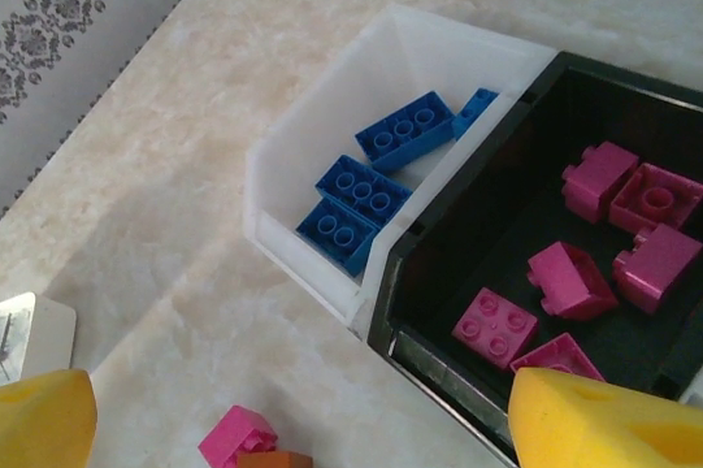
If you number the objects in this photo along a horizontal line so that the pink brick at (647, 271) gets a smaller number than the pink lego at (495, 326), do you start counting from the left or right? Right
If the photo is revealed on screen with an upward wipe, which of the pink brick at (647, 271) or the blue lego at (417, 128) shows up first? The pink brick
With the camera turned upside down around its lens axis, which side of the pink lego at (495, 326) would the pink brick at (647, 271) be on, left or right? Left
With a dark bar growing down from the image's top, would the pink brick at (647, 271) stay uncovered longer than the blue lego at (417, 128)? Yes
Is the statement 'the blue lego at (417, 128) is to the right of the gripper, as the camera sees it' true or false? True
